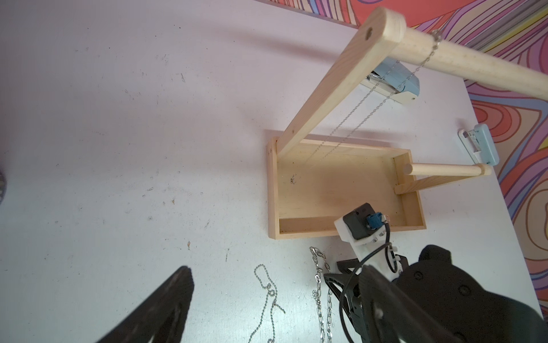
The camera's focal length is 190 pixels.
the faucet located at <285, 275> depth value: no faucet visible
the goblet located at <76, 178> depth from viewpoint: can't see any goblet
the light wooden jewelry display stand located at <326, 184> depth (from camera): 0.36 m
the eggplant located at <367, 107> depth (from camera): eggplant not visible
